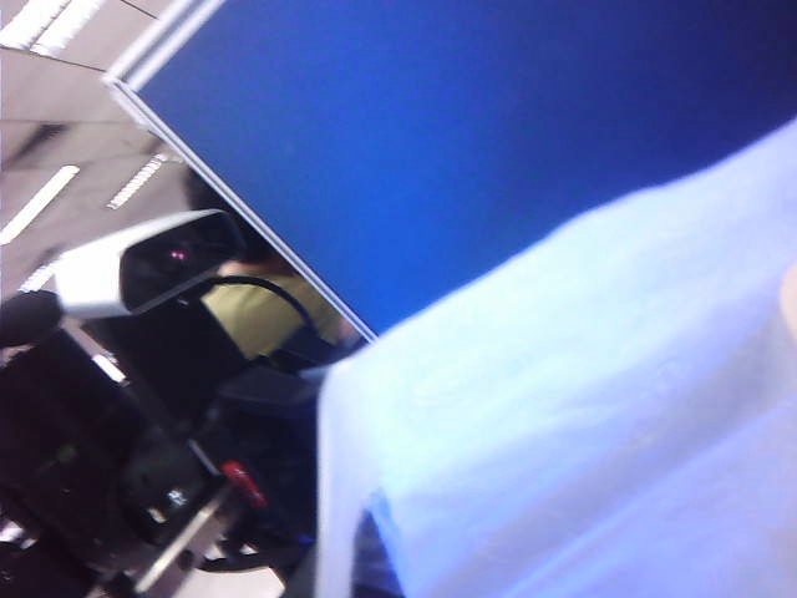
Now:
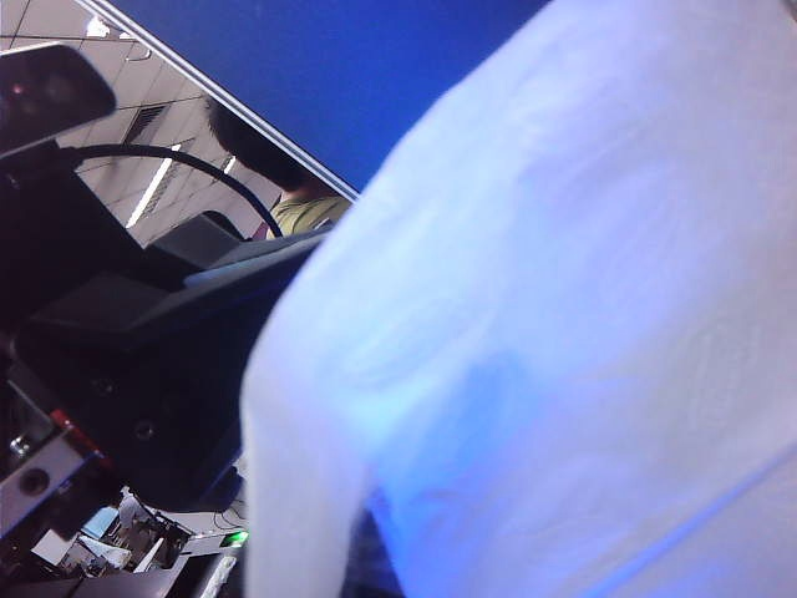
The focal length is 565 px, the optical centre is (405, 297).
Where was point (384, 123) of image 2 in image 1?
[376, 250]
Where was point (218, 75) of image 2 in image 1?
[241, 189]
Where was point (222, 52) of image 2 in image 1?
[249, 172]
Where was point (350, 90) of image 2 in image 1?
[353, 220]
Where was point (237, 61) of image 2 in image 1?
[260, 181]
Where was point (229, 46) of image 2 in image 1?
[257, 169]
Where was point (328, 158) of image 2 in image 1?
[323, 270]
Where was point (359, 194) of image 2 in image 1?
[344, 303]
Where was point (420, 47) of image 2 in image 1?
[416, 199]
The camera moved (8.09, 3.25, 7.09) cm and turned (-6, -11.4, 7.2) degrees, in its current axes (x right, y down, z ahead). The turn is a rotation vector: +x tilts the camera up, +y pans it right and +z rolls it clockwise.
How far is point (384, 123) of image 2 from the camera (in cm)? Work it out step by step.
In image 1: (376, 250)
Lens distortion: small
Without the rotation = (376, 250) rotated by (6, 11.4, -7.2) degrees = (480, 186)
Disparity in x = 480 - 384 = 96 px
Pixels from centre = 480 - 405 = 75 px
Depth = (focal length · move right - pixels from centre · move ahead) / disparity = (565 · 8.09 - 75 · 7.09) / 96 = (4570.85 - 531.75) / 96 = 4039.1 / 96 = 42.1 cm
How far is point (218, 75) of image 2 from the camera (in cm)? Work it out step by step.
In image 1: (241, 189)
Lens distortion: small
Without the rotation = (241, 189) rotated by (6, 11.4, -7.2) degrees = (340, 146)
Disparity in x = 340 - 218 = 122 px
Pixels from centre = 340 - 405 = -65 px
Depth = (focal length · move right - pixels from centre · move ahead) / disparity = (565 · 8.09 - (-65) · 7.09) / 122 = (4570.85 - (-460.85)) / 122 = 5031.7 / 122 = 41.2 cm
